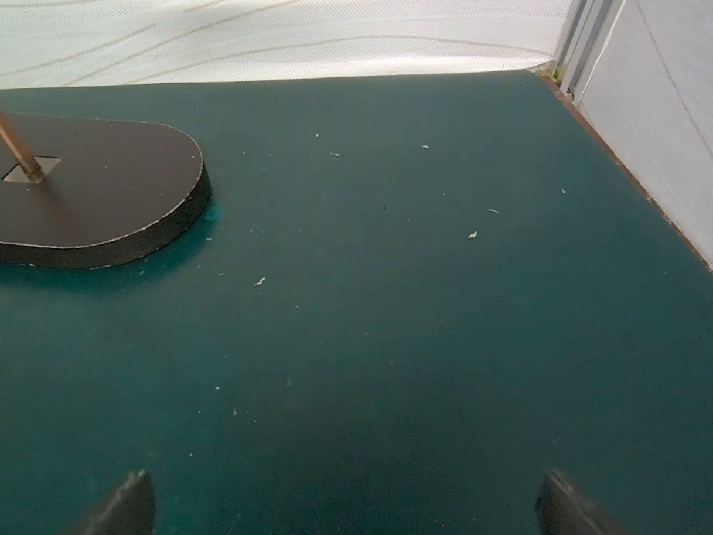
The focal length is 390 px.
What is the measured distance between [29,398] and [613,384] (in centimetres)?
29.1

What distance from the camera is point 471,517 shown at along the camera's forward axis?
0.17 m

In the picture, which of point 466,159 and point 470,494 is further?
point 466,159

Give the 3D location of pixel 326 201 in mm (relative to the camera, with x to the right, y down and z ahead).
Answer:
(-23, -44, 283)

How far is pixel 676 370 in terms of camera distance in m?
0.22

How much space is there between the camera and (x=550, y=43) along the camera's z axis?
443 millimetres

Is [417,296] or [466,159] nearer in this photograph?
[417,296]

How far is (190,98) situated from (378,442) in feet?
1.11

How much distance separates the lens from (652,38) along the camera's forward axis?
0.36 metres

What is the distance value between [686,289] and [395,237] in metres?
0.19

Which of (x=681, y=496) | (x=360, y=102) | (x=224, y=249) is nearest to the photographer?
(x=681, y=496)

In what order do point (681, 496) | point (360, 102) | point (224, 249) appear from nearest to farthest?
1. point (681, 496)
2. point (224, 249)
3. point (360, 102)

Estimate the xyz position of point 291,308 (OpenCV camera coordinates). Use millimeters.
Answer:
(-37, 22, 221)

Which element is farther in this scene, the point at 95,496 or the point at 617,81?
the point at 617,81

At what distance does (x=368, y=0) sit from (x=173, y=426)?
37.9 cm

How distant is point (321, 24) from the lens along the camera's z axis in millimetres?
387

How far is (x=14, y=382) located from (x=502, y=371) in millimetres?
245

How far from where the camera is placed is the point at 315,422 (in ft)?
0.61

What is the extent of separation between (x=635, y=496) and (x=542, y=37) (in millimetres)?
418

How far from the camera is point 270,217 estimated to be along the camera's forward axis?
0.27 metres

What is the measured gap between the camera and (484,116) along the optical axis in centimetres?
38.3

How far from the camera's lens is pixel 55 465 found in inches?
6.26

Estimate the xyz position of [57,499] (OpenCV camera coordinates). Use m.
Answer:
(-0.125, 0.090, 0.154)
